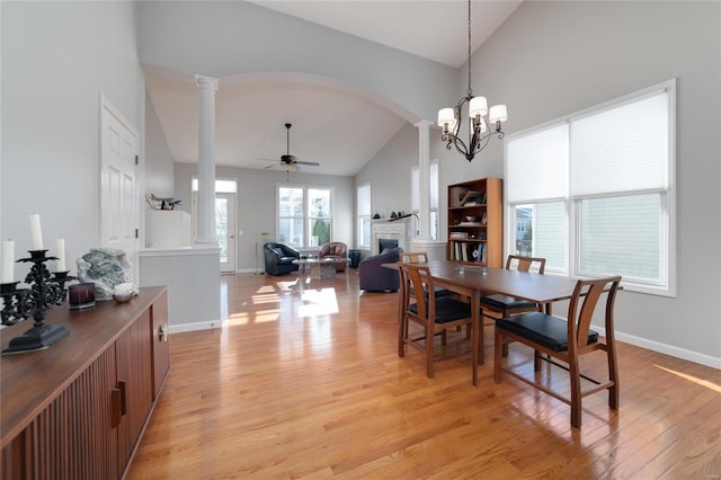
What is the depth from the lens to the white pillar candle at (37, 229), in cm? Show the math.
Opposite edges: (34, 213), (38, 250)
True size across the line of sight ≈ 15.4 cm
Size in pixels = √((38 − 34)² + (250 − 213)²) = 37 px
Focal length ≈ 300 px
Distance from the camera = focal length × true size ÷ size in pixels = 300 × 15.4 ÷ 37 = 124.9 cm
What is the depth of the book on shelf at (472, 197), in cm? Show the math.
Opposite edges: (461, 200), (484, 200)
True size across the line of sight ≈ 35.8 cm
Size in pixels = 484 − 461 = 23 px
Distance from the camera = focal length × true size ÷ size in pixels = 300 × 35.8 ÷ 23 = 467.0 cm
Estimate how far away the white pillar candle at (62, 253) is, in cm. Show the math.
Opposite edges: (59, 238), (61, 272)
True size across the line of sight ≈ 17.3 cm
Size in pixels = √((61 − 59)² + (272 − 238)²) = 34 px
Distance from the camera = focal length × true size ÷ size in pixels = 300 × 17.3 ÷ 34 = 152.6 cm
